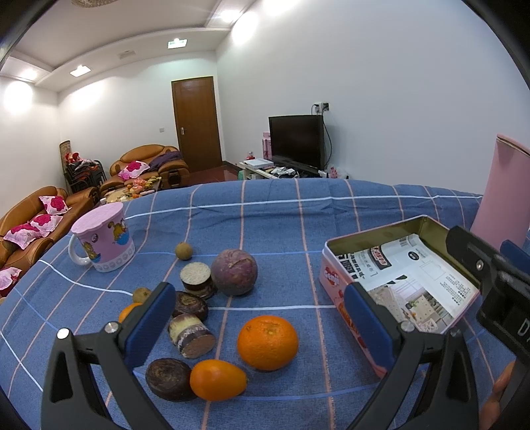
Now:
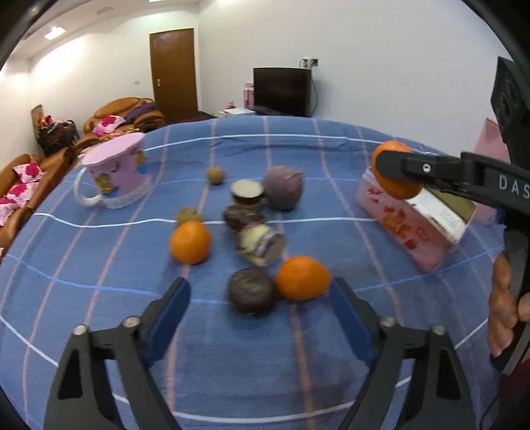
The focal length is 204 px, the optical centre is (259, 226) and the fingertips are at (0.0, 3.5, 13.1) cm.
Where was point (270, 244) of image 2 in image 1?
[191, 340]
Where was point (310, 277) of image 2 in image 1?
[219, 383]
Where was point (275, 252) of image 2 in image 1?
[200, 347]
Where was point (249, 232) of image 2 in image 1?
[177, 324]
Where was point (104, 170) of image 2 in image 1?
[86, 240]
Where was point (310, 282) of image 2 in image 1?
[219, 388]
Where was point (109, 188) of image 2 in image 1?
[92, 254]
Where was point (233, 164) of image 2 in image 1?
[206, 236]
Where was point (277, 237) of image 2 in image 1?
[201, 334]
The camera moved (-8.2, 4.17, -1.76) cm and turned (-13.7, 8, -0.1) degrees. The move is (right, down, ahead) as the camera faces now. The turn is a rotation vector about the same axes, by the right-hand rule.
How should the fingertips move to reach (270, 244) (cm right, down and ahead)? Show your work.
In image 1: (191, 340)
Lens distortion: too large to triangulate
Depth by eye ≈ 15.9 cm
Right of the camera = (x - centre x) × depth / focal length = (270 - 259) × 15.9 / 204 = 0.9 cm
Down from the camera = (y - centre y) × depth / focal length = (244 - 226) × 15.9 / 204 = 1.4 cm
From the fingertips = (right, down, depth) - fingertips = (0.9, 1.4, 15.9) - (0.0, 3.5, 13.1) = (0.9, -2.1, 2.8) cm
Would closing now pinch that exact spot? no
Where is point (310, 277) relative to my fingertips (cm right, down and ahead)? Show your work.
In image 1: (219, 383)
Lens distortion: too large to triangulate
Depth by eye ≈ 13.6 cm
Right of the camera ≈ 3.6 cm
Down from the camera ≈ 3.5 cm
From the fingertips = (right, down, depth) - fingertips = (3.6, 3.5, 13.6) - (0.0, 3.5, 13.1) = (3.6, 0.0, 0.5) cm
Would closing now pinch that exact spot? maybe
